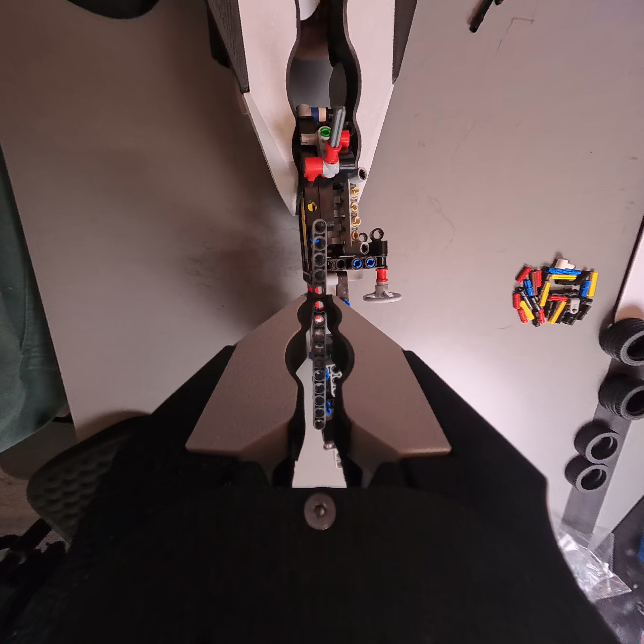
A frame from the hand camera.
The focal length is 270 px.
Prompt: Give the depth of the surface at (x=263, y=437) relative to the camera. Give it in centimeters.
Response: 6.6cm

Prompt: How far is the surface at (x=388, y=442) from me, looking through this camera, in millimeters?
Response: 65mm

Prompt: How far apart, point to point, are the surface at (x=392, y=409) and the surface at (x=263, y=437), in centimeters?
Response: 3.5cm

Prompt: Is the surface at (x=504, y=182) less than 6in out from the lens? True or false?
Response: false

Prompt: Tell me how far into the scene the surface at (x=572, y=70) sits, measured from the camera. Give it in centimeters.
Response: 21.4cm

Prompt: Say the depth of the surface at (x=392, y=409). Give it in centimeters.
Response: 7.3cm

